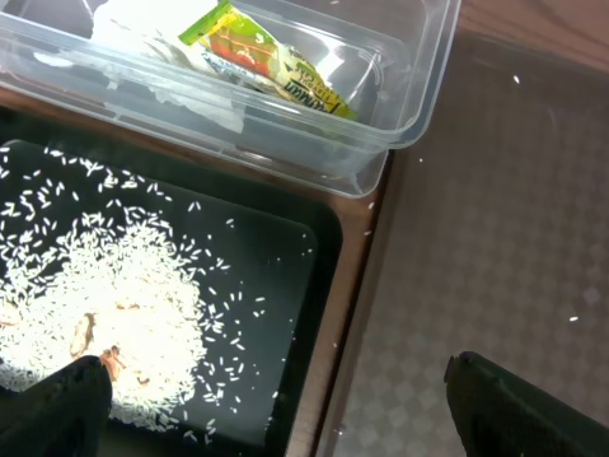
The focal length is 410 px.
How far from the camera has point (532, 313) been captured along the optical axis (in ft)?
1.049

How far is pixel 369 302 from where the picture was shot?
305 mm

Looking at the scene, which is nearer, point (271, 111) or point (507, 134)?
point (271, 111)

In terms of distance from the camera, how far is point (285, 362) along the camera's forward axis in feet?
0.949

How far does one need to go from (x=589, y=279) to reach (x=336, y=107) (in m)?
0.235

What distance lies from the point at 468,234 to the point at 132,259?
0.827 feet

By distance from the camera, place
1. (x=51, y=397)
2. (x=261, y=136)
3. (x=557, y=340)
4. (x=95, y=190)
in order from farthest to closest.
(x=557, y=340) > (x=95, y=190) > (x=261, y=136) > (x=51, y=397)

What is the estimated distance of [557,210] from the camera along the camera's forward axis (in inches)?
13.35

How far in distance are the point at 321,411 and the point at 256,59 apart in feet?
0.838

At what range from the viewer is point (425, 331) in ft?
1.006

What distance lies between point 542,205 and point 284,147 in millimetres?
213

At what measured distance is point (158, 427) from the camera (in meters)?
0.270

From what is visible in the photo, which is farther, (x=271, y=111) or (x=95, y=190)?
(x=95, y=190)

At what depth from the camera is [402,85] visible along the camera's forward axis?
11.07 inches

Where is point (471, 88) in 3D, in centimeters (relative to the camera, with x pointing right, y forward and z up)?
(13.7, 35.2, 11.6)

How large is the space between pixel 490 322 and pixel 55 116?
0.363 m

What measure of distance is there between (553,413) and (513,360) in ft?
0.911

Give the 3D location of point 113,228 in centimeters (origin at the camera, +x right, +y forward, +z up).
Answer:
(-13.9, 29.2, 0.0)

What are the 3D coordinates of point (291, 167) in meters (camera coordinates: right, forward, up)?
(-0.010, 0.311, 0.046)

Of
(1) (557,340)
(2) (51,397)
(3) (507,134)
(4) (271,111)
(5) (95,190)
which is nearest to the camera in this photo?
(2) (51,397)

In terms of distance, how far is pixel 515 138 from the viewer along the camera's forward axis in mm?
348

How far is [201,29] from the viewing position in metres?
0.289
